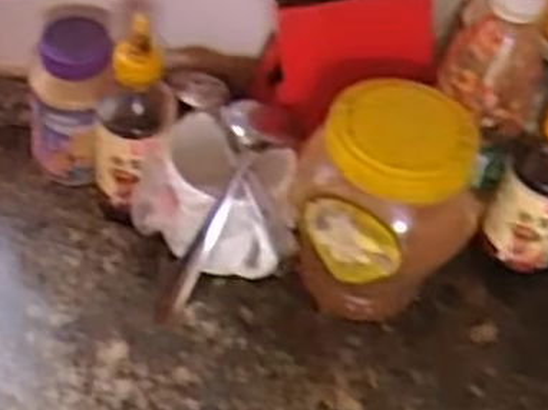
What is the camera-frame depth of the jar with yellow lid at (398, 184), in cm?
69.4
